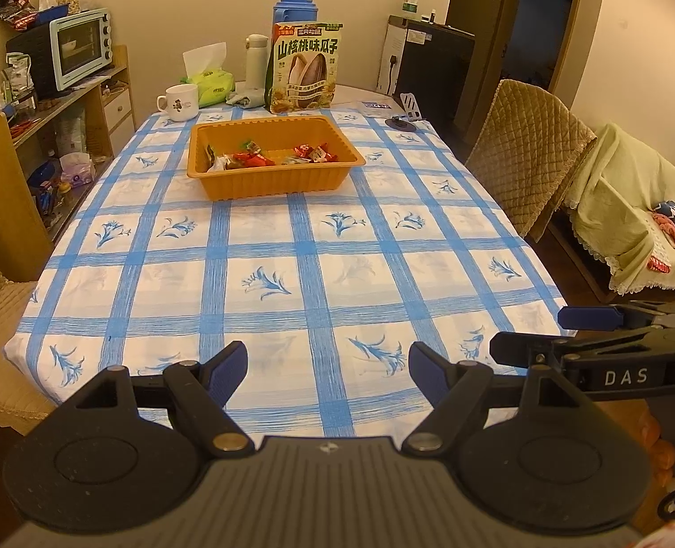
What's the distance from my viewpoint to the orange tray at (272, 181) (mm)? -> 489 mm
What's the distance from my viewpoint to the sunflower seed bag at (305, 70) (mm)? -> 726 mm
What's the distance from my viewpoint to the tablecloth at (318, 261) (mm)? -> 432 mm
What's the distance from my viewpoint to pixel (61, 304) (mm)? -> 317 mm
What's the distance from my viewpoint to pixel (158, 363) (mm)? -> 299 mm
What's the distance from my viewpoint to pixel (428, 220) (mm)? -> 531 mm
